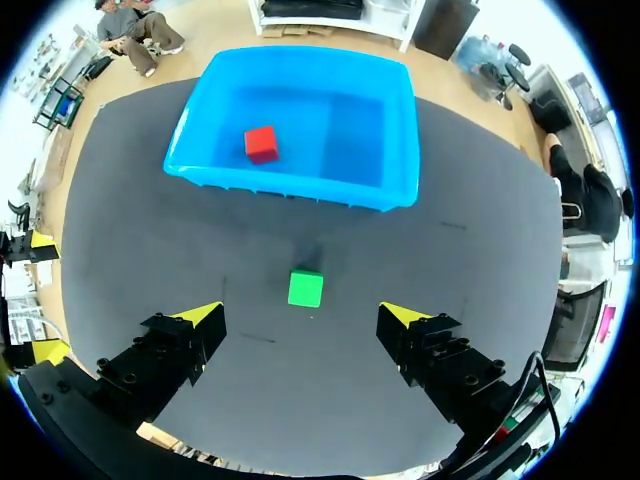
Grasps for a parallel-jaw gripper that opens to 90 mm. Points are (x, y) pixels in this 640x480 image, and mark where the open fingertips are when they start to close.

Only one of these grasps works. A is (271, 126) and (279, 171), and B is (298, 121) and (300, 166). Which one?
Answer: A

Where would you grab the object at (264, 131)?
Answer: [[242, 155], [288, 145]]

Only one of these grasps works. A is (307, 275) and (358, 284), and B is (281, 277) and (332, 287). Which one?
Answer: B

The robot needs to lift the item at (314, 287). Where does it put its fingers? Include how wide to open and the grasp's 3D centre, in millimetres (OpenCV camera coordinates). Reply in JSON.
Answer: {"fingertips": [[281, 284], [331, 287]], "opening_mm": 50, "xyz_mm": [-2, 54, 210]}

